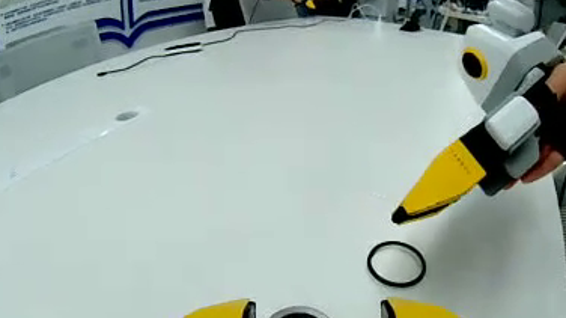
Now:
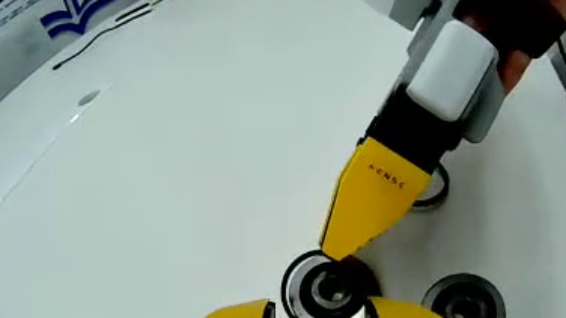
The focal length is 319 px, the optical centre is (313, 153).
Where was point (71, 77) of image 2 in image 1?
[113, 90]
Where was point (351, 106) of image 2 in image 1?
[360, 188]
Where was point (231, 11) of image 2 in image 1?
[274, 73]
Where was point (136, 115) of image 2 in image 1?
[168, 146]
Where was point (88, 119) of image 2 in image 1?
[120, 135]
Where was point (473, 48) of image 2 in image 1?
moved
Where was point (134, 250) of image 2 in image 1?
[140, 262]
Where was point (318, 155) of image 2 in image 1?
[320, 225]
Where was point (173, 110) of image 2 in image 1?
[203, 153]
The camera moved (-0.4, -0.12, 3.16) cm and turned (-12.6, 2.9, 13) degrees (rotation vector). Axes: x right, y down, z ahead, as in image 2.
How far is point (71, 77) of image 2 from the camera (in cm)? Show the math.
In image 1: (113, 90)
Lens distortion: too large to triangulate
Depth by eye ≈ 48.9 cm
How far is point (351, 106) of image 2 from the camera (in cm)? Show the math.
In image 1: (360, 188)
Lens distortion: small
Corrected for the turn = (360, 188) rotated by (12.6, -2.9, -13) degrees = (343, 109)
Parallax in x = 343 - 351 = -8 px, too small to triangulate
Depth by eye ≈ 26.8 cm
